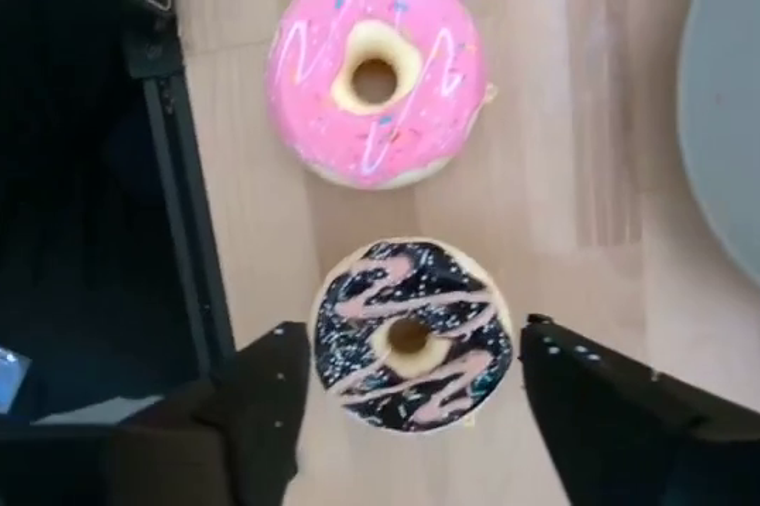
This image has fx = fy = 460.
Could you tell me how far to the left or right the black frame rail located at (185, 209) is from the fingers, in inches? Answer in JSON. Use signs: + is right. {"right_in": -4}
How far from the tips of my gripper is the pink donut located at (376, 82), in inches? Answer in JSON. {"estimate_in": 4}
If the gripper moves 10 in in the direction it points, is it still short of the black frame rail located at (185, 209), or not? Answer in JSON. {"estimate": false}
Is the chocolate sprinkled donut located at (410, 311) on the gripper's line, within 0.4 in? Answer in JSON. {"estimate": false}
